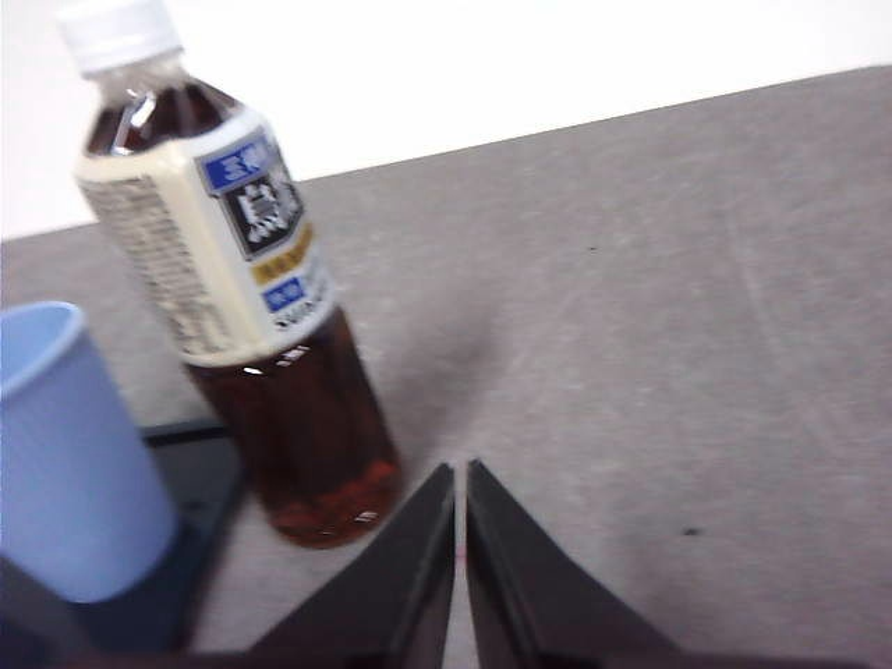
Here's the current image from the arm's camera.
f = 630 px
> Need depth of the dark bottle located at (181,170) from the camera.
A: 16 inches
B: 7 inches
B
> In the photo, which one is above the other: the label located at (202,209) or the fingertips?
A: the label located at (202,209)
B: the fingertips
A
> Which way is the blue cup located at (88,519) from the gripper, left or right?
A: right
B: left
B
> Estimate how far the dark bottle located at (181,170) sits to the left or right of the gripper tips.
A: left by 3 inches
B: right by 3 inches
A
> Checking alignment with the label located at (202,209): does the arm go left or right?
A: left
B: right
A
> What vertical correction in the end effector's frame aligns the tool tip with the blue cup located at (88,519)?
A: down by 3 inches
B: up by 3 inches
A
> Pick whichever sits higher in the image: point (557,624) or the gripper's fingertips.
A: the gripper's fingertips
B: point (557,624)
A
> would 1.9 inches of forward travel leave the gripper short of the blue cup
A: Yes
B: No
A
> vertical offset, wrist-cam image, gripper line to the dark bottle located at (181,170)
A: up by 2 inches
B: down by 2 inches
A
